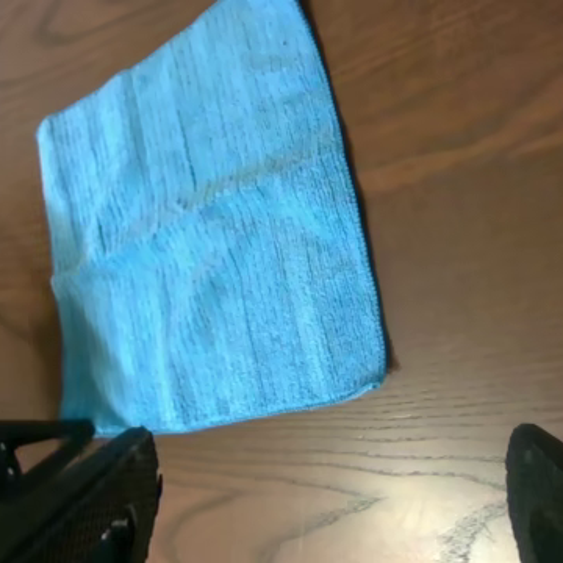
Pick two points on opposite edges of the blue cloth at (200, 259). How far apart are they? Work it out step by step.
True size ≈ 29.1 cm
Edges: (161, 46), (231, 422)
Size in the image = √((231 - 161)² + (422 - 46)²) = 382 px
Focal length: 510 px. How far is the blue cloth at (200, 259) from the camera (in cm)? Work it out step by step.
Depth = focal length × true size / size in the image = 510 × 29.1 / 382 = 38.9 cm
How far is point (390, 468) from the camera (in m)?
0.303
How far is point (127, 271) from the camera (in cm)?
41.5
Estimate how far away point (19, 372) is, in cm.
49.3
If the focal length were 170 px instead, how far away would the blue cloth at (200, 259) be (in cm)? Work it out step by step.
Depth = focal length × true size / size in the image = 170 × 29.1 / 382 = 13.0 cm
